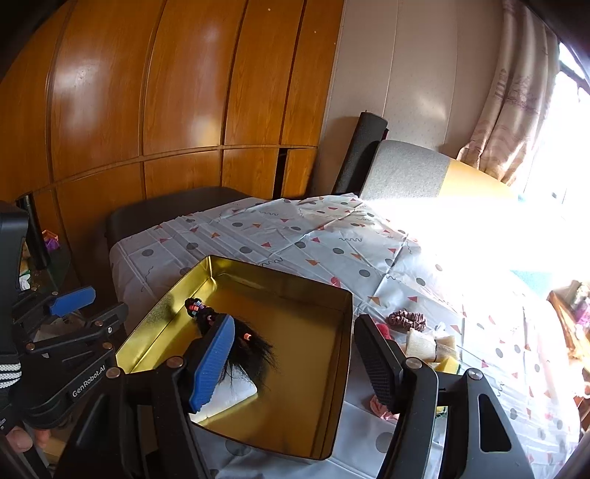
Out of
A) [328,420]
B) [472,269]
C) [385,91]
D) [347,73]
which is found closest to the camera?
[328,420]

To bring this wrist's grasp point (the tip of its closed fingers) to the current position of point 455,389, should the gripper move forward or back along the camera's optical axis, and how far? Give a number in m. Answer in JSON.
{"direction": "back", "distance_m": 0.072}

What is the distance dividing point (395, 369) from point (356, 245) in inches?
22.73

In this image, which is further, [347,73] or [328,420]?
[347,73]

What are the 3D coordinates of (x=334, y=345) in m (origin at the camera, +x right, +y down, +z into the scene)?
(0.066, 0.141, 0.343)

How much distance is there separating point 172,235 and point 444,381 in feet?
2.061

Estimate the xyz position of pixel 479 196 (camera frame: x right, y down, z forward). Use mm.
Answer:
(824, -271, 725)

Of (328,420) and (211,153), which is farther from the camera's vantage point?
(211,153)

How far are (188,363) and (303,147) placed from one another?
59.69 inches

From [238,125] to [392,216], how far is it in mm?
867

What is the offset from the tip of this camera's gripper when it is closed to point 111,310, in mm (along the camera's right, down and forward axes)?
(-150, 7, 8)

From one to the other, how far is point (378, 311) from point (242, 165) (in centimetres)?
98.8

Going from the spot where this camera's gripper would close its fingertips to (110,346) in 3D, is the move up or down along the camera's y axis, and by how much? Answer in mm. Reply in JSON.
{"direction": "down", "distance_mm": 19}

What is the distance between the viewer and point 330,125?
1354 millimetres

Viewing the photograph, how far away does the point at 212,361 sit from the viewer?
8.2cm

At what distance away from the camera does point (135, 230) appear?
55.4 centimetres

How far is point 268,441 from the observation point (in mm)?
202

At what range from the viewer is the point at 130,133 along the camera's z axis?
23.14 inches

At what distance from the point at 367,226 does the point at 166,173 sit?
82.0cm

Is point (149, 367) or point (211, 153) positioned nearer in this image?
point (149, 367)

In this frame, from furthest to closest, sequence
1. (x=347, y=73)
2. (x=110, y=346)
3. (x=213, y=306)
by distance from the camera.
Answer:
(x=347, y=73) > (x=213, y=306) > (x=110, y=346)

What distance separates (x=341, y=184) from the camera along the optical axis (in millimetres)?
1230

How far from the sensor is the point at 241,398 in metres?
0.234

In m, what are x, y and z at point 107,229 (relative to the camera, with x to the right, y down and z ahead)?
(-0.645, -0.096, 0.588)

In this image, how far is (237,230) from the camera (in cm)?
61.6

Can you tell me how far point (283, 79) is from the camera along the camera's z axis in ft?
3.139

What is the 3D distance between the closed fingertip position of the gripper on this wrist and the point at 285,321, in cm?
25.6
